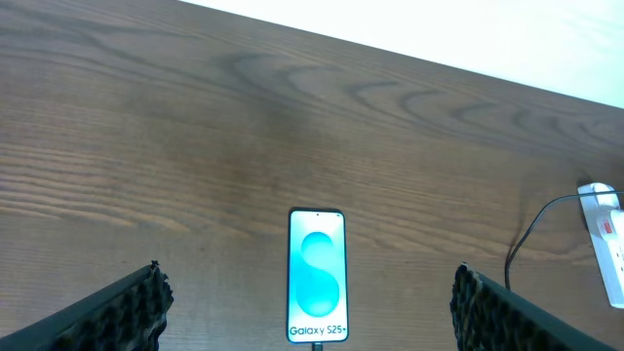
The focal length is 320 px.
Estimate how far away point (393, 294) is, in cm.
42.1
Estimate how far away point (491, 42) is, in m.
0.546
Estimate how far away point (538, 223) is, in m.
0.526
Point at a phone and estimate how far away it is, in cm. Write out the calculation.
Pixel: (317, 303)
Endpoints: (288, 275), (346, 275)
Span in the image = 346 - 288 = 58 px
Physical span ≈ 7.5 cm
Depth = focal length × physical span / span in the image = 320 × 7.5 / 58 = 41.4 cm
